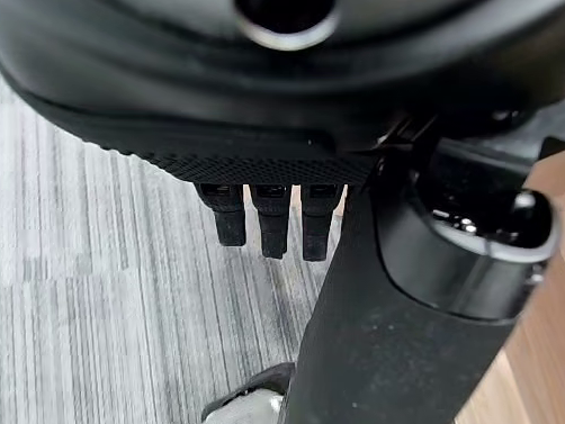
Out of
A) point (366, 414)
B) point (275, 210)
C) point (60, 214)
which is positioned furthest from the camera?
point (60, 214)

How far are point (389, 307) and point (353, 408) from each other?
25mm

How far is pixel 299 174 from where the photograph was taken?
3.24 inches

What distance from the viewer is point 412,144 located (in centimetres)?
6.2

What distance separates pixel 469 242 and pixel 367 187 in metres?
0.022

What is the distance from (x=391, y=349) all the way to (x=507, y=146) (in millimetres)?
39

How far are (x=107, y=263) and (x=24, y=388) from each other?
0.710 ft

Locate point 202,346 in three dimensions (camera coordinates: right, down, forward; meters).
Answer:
(-0.139, 0.235, 0.590)

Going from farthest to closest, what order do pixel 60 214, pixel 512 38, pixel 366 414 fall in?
pixel 60 214 > pixel 366 414 > pixel 512 38

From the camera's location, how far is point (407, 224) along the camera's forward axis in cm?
5.5

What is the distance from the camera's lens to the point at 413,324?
5.7cm

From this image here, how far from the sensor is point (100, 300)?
0.594m

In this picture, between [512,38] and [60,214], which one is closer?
[512,38]

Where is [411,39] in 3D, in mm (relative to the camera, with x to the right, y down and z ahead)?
(17, -23, 48)

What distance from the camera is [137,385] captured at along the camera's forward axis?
55.0 cm

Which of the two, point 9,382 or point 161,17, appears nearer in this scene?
point 161,17

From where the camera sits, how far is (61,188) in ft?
2.181

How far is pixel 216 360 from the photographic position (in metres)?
0.584

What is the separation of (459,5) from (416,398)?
2.55 inches

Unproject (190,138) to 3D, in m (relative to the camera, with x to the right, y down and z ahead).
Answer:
(-0.017, -0.013, 0.067)

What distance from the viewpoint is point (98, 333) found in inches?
22.57

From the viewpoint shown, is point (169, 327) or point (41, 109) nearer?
point (41, 109)

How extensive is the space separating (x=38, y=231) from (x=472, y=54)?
0.732m
